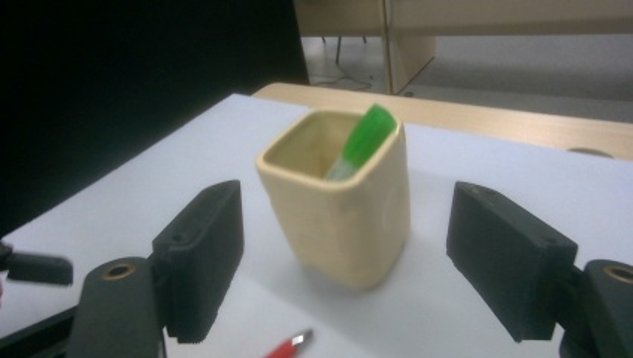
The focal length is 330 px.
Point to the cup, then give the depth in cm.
(339, 205), 19 centimetres
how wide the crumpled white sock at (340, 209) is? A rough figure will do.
I'd need a view that shows the crumpled white sock, and this one doesn't.
